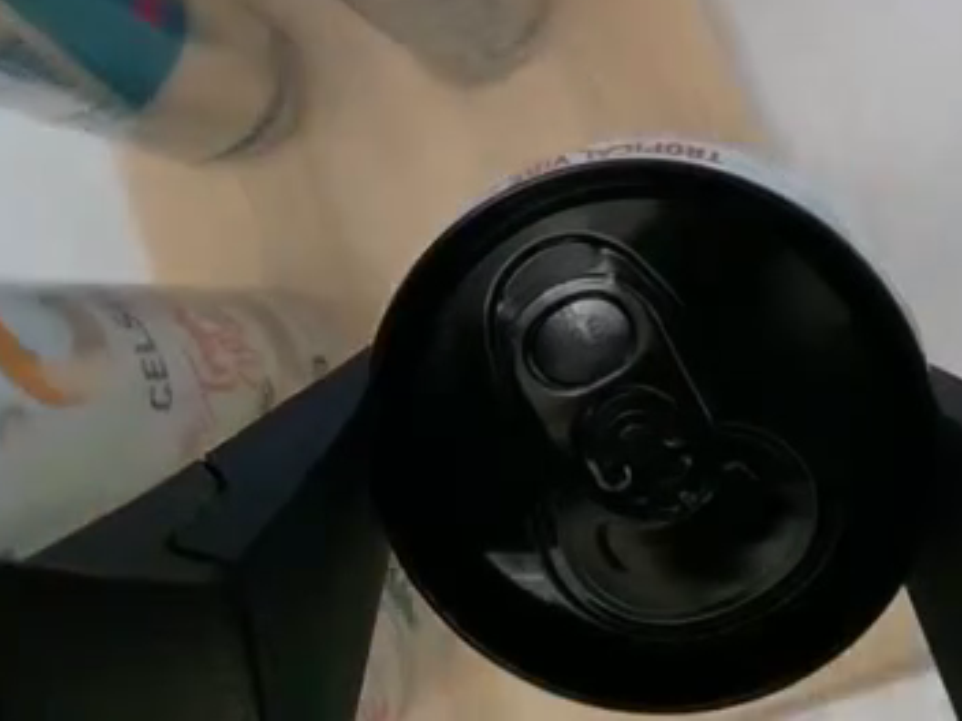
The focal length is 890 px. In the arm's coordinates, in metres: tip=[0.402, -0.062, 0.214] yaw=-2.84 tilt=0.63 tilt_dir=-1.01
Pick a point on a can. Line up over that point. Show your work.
Can: pixel (640, 432)
Going straight down, the gripper lands at: (634, 392)
Error right in the picture ≈ 0.002 m
Error up in the picture ≈ -0.006 m
Picture right, in the arm's axes = (cos(yaw), sin(yaw)) = (cos(-2.84), sin(-2.84)) = (-0.955, -0.297)
Picture up, in the arm's axes = (-sin(yaw), cos(yaw)) = (0.297, -0.955)
Move = error right * picture right + error up * picture up = 0.002 * (-0.955, -0.297) + (-0.006) * (0.297, -0.955) = (-0.004, 0.005) m
Target = tip + move = (0.402, -0.062) + (-0.004, 0.005) = (0.398, -0.057) m
Length of the move = sqrt((-0.004)^2 + 0.005^2) = 0.006 m
Already lined up (within 0.02 m)? 0.006 < 0.02, so yes
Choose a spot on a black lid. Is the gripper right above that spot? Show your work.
Black lid: pixel (394, 454)
Going straight down, the gripper lands at: (634, 392)
Error right in the picture ≈ -0.023 m
Error up in the picture ≈ -0.007 m
Picture right, in the arm's axes = (cos(yaw), sin(yaw)) = (cos(-2.84), sin(-2.84)) = (-0.955, -0.297)
Picture up, in the arm's axes = (-sin(yaw), cos(yaw)) = (0.297, -0.955)
Move = error right * picture right + error up * picture up = -0.023 * (-0.955, -0.297) + (-0.007) * (0.297, -0.955) = (0.020, 0.014) m
Target = tip + move = (0.402, -0.062) + (0.020, 0.014) = (0.422, -0.048) m
Length of the move = sqrt(0.020^2 + 0.014^2) = 0.024 m
Lined up (within 0.02 m)? 0.024 >= 0.02, so no
